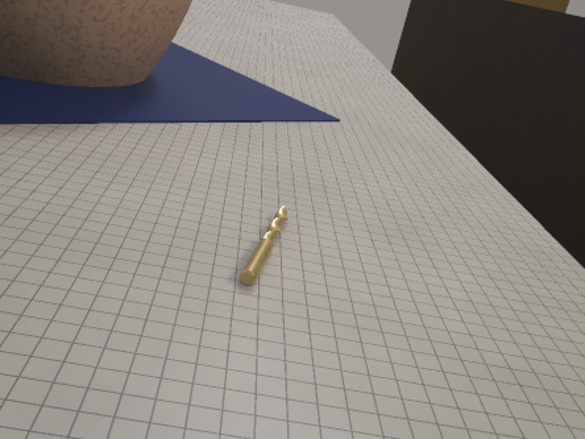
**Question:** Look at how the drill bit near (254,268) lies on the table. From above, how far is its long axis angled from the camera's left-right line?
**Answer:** around 80°

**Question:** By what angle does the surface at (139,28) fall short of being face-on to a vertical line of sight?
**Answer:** around 72°

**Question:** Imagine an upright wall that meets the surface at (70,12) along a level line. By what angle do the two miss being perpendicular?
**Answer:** around 72°

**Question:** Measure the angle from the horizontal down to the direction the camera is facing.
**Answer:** around 22°

